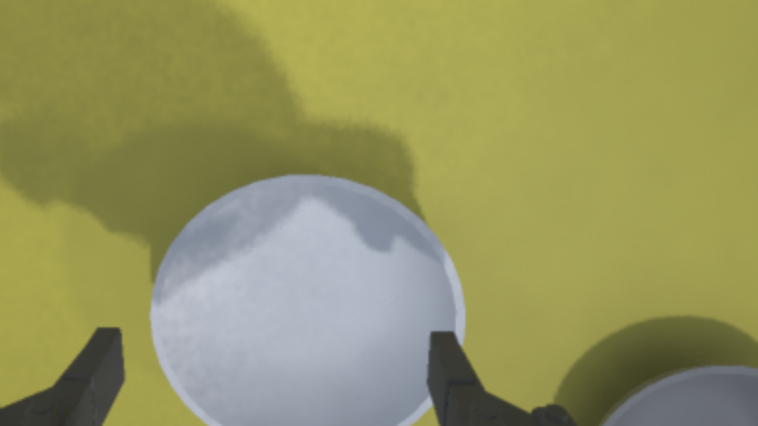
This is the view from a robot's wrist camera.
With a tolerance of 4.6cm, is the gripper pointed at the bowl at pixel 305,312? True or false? true
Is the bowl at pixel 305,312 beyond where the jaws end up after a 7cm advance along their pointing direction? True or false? false
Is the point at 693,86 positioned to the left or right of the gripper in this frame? Hmm, right.
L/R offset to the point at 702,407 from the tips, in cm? Roughly 16cm to the right for the point at 702,407.
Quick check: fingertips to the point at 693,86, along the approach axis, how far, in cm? The point at 693,86 is 6cm ahead.
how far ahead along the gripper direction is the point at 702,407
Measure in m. About 0.05m, forward only.
